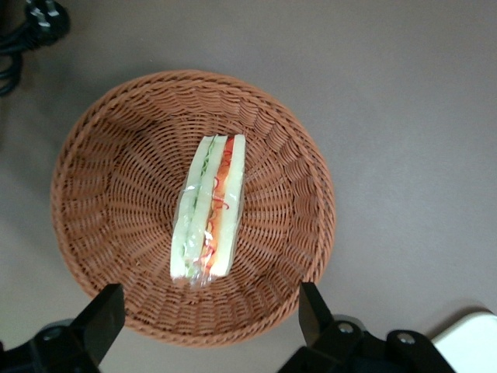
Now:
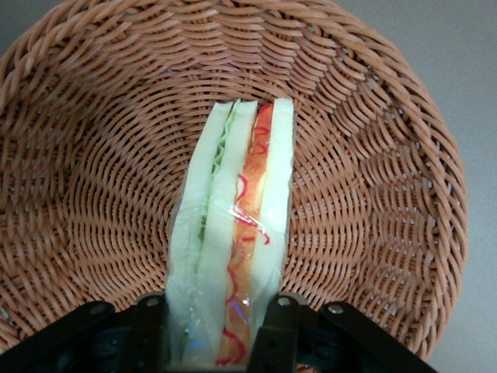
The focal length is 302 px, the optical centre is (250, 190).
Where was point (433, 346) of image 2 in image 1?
[321, 272]
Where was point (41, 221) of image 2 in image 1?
[94, 205]
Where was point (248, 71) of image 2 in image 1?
[215, 115]
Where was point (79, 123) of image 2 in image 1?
[117, 147]
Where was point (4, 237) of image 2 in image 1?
[75, 214]
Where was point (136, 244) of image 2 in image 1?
[151, 219]
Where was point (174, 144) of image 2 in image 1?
[173, 158]
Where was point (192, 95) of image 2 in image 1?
[184, 130]
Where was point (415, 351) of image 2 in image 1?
[310, 275]
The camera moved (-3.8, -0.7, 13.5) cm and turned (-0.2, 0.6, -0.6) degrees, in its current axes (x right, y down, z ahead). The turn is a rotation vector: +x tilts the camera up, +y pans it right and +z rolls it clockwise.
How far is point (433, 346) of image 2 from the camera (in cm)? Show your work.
In image 1: (321, 272)
Lens distortion: small
Corrected for the turn = (321, 272) rotated by (0.2, -0.6, 0.6) degrees = (317, 271)
Disparity in x = 317 − 433 = -116 px
Pixels from centre = 317 − 250 = 67 px
Depth = (focal length × move right − pixels from centre × move ahead) ÷ disparity = (302 × (-3.8) − 67 × 13.5) ÷ (-116) = (-1147.6 − 904.5) ÷ (-116) = -2052.1 ÷ (-116) = 17.7 cm
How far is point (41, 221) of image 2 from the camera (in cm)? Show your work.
In image 1: (94, 205)
Lens distortion: small
Corrected for the turn = (94, 205) rotated by (0.2, -0.6, 0.6) degrees = (90, 202)
Disparity in x = 90 − 41 = 49 px
Pixels from centre = 90 − 250 = -160 px
Depth = (focal length × move right − pixels from centre × move ahead) ÷ disparity = (302 × (-3.8) − (-160) × 13.5) ÷ 49 = (-1147.6 − (-2160)) ÷ 49 = 1012.4 ÷ 49 = 20.7 cm
